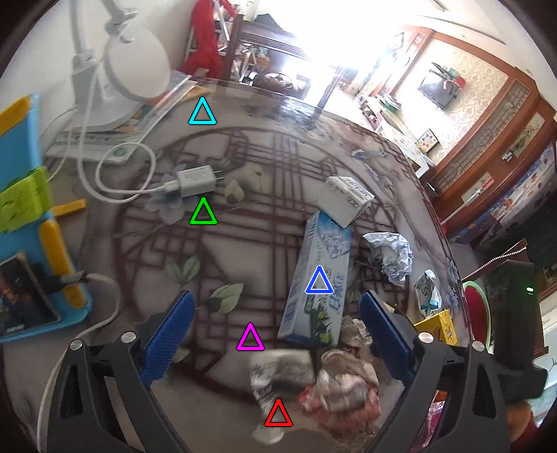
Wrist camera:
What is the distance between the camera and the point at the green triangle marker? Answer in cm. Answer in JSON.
{"value_cm": 23.9}
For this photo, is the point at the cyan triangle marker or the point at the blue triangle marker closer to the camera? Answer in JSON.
{"value": "point at the blue triangle marker"}
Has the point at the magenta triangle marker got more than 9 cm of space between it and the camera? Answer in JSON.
{"value": true}
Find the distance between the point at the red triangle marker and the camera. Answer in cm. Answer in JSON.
{"value_cm": 11.9}
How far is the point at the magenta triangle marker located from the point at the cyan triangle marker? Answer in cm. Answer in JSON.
{"value_cm": 40.3}
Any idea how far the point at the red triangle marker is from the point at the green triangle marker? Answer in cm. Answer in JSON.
{"value_cm": 21.9}
